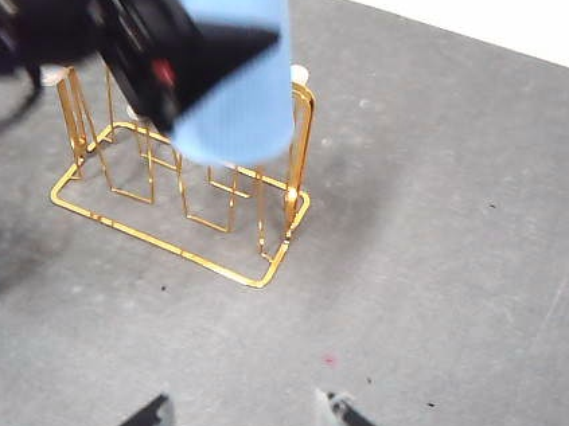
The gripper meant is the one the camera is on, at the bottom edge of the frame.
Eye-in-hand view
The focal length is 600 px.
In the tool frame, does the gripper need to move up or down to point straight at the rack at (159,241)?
down

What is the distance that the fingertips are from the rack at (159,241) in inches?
17.4

